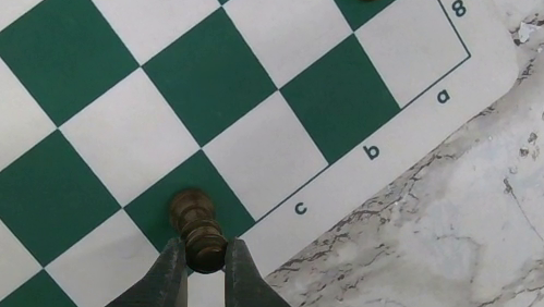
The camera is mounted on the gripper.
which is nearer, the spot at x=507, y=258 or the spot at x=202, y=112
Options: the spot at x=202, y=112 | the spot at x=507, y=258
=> the spot at x=202, y=112
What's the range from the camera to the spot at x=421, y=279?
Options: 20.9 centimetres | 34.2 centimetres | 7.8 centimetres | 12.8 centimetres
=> 20.9 centimetres
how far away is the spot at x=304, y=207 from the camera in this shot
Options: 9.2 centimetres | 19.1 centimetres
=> 19.1 centimetres
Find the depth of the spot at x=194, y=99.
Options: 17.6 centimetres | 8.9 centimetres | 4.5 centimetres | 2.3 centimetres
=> 17.6 centimetres
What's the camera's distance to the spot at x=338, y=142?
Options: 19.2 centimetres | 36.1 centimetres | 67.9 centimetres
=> 19.2 centimetres
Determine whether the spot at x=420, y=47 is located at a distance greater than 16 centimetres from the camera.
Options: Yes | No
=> Yes
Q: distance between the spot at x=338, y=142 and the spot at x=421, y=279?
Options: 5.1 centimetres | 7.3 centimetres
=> 7.3 centimetres
